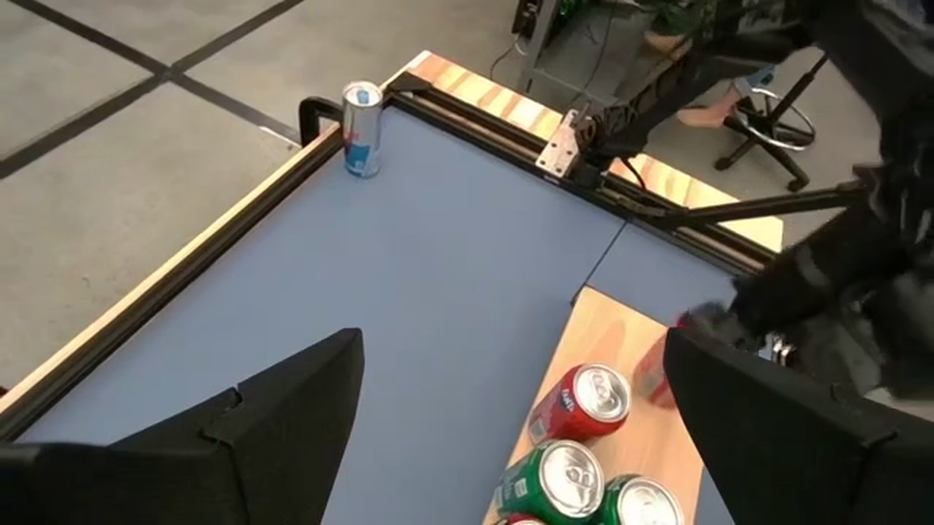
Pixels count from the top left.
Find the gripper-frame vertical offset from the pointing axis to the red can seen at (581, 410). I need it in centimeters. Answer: For the arm to point straight at the red can seen at (581, 410), its up/down shift in gripper coordinates is 19.6 cm down.
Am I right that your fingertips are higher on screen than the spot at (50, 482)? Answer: Yes.
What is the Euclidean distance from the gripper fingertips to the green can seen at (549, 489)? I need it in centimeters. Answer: About 28.7 cm from the green can seen at (549, 489).
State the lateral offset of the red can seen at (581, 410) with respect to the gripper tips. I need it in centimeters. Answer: Roughly 8.3 cm to the right.
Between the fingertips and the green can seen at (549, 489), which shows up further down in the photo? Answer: The green can seen at (549, 489) is further down in the photo.
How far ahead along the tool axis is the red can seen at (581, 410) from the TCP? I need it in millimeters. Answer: About 240 mm.
